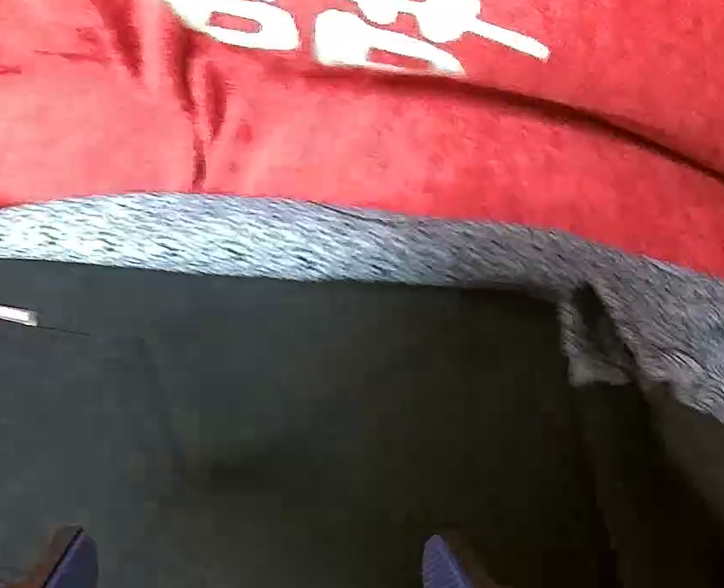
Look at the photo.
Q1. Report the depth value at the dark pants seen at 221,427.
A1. 15.4 cm from the camera.

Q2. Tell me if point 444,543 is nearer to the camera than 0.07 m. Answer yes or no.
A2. no

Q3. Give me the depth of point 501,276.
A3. Around 17.6 cm.

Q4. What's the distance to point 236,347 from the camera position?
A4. That's 16.9 cm.

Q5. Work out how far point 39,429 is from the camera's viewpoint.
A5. Estimated at 14.9 cm.

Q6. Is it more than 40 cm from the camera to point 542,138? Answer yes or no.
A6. no

